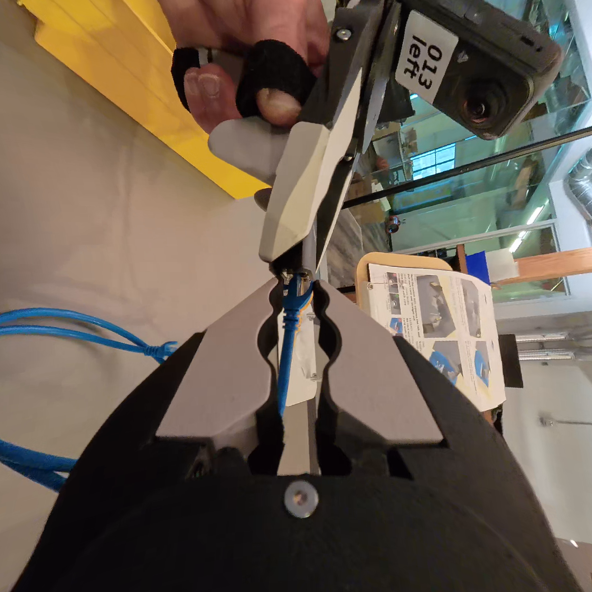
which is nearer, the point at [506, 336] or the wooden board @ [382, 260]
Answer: wooden board @ [382, 260]
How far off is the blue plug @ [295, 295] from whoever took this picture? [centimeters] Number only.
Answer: 14.1
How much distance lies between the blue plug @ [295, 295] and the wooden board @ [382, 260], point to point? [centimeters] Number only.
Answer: 43.7
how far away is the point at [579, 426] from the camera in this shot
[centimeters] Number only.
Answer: 338.1
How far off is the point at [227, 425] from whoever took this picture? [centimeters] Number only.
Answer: 6.4
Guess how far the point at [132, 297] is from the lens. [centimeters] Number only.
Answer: 28.8
